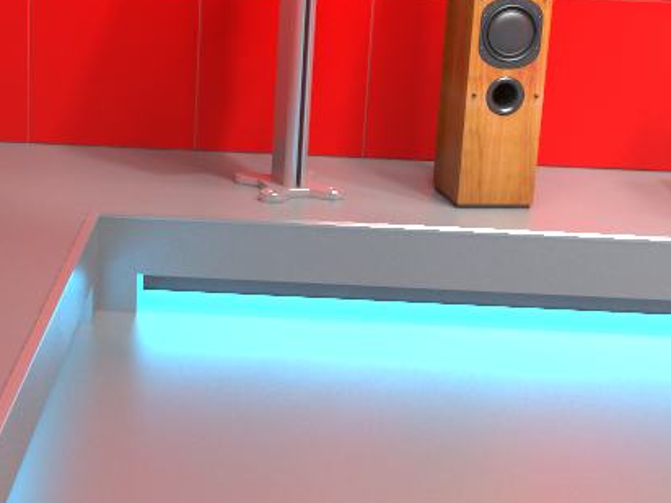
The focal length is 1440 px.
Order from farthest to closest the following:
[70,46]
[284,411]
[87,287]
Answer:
[70,46] → [87,287] → [284,411]

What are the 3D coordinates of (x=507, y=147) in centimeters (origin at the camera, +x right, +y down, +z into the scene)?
(44, -27, 376)

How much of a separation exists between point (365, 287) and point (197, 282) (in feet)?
1.44

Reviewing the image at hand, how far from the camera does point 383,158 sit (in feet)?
14.1

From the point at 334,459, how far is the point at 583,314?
47.1 inches

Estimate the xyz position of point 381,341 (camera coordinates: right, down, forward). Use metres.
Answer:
(0.11, 0.21, 3.50)

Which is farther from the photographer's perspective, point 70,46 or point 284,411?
point 70,46

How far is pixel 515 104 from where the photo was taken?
373 centimetres

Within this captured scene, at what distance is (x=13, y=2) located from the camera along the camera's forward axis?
4134 millimetres

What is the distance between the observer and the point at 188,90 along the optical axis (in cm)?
423

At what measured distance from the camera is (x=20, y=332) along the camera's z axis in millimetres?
2659

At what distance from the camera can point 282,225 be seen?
3536 millimetres

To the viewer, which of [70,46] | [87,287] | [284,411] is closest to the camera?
[284,411]

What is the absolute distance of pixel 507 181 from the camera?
3786mm

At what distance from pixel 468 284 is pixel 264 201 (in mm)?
562

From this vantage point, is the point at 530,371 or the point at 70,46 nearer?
the point at 530,371

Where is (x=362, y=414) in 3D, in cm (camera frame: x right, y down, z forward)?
(5, 34, 305)

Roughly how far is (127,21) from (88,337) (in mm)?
1171

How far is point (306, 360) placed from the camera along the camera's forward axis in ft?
11.0

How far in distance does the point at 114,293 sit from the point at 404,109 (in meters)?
1.16

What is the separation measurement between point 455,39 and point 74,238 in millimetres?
1159

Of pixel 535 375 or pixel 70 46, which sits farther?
pixel 70 46

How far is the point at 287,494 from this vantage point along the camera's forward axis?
2659 mm
